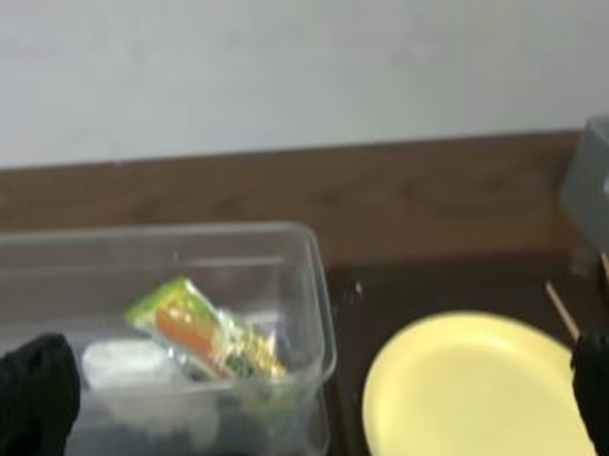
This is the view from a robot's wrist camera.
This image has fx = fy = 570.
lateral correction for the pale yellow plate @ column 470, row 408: 10.8 cm to the right
